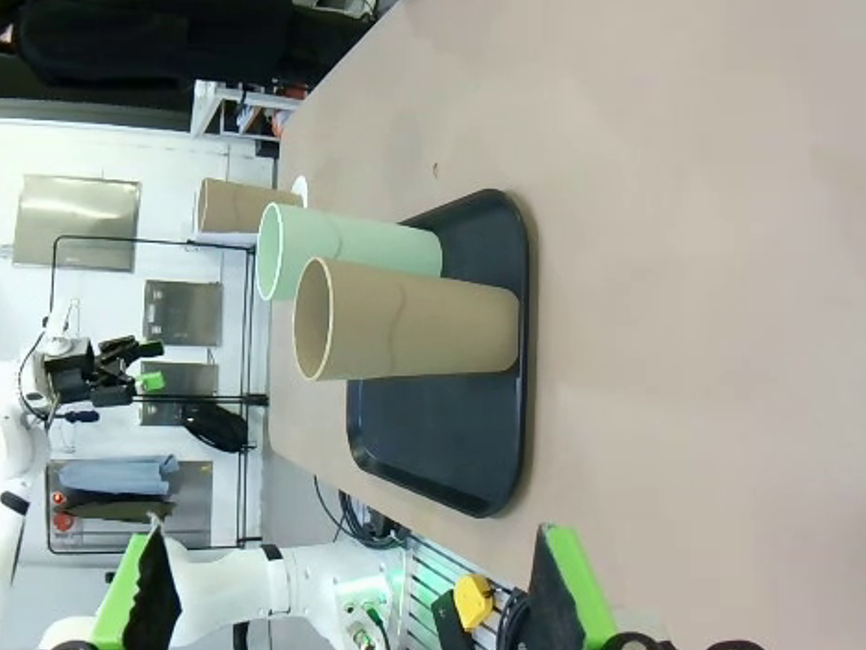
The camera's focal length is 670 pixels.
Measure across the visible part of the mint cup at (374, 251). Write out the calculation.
Physical size ≈ 16.9 cm
Edges: (258, 251), (441, 251)
Size in pixels = 441 − 258 = 183 px
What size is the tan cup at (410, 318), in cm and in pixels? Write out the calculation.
Physical size ≈ 16.7 cm
Edges: (295, 318), (519, 318)
Size in pixels = 519 − 295 = 224 px
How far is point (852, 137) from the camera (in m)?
0.24
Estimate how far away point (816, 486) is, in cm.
25.8
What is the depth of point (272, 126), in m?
3.64
